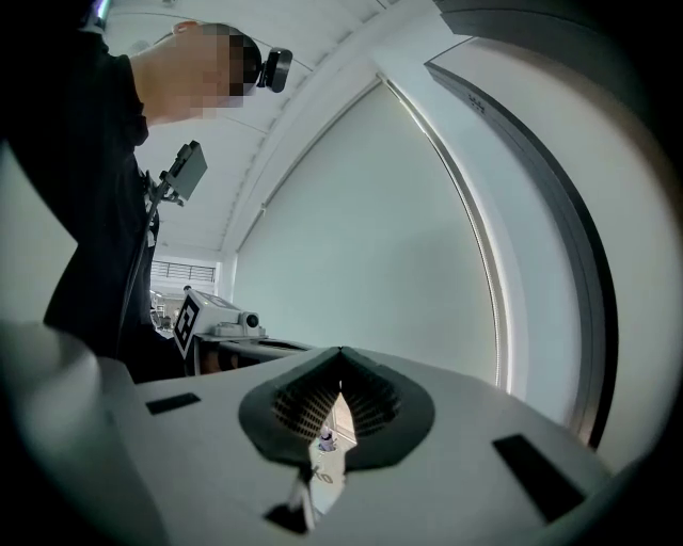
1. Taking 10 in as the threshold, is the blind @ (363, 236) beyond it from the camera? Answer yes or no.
yes
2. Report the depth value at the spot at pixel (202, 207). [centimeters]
Roughly 192.1 cm.
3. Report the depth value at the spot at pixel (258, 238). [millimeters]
1789 mm or so.
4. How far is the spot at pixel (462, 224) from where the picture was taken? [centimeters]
The spot at pixel (462, 224) sits about 39.4 cm away.
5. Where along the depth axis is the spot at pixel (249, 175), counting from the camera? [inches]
It's roughly 60.2 in from the lens.
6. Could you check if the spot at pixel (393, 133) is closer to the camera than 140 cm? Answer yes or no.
yes
